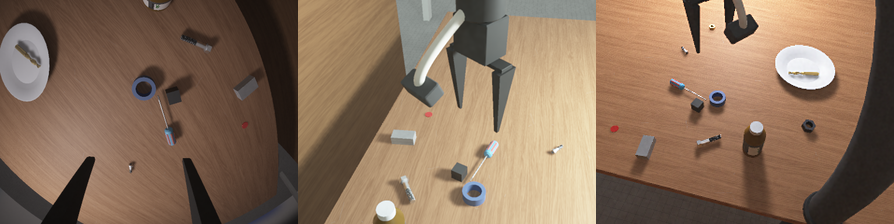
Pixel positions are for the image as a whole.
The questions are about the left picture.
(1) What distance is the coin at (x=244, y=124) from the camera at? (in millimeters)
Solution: 350 millimeters
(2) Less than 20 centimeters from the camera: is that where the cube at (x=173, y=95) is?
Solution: no
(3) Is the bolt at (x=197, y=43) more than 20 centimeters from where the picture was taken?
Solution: yes
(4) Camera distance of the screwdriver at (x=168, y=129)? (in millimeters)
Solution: 338 millimeters
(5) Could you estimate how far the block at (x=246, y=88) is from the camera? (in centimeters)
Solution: 28.5 centimeters
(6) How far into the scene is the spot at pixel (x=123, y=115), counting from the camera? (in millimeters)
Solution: 340 millimeters
